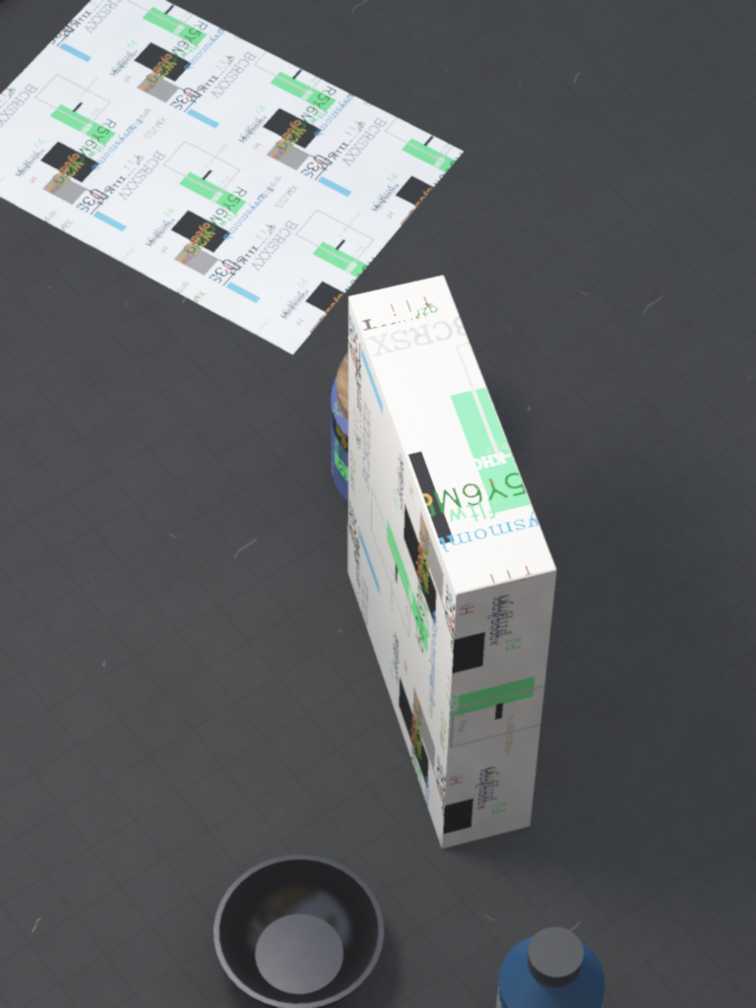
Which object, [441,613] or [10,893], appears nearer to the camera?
[441,613]

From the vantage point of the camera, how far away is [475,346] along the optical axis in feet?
6.87

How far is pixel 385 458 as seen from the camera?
5.778ft

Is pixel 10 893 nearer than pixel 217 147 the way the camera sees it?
Yes

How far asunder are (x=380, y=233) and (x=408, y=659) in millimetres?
407

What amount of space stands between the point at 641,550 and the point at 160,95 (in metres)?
0.49

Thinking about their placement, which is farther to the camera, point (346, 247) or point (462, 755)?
point (346, 247)

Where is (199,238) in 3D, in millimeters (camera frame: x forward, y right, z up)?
(2141, -121, 180)

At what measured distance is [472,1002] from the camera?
1828mm

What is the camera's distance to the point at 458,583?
1.65 meters

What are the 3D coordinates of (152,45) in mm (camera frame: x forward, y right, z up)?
(2238, -160, 325)

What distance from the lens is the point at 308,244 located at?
213.9cm

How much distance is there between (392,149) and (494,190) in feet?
0.26

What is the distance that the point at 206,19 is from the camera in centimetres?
225.3

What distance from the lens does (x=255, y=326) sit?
210.0 cm

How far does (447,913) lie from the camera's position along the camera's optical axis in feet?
6.10

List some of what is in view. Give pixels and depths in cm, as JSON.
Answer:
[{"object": "bottle", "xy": [551, 974], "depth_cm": 170.6}]

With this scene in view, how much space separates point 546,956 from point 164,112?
2.471ft
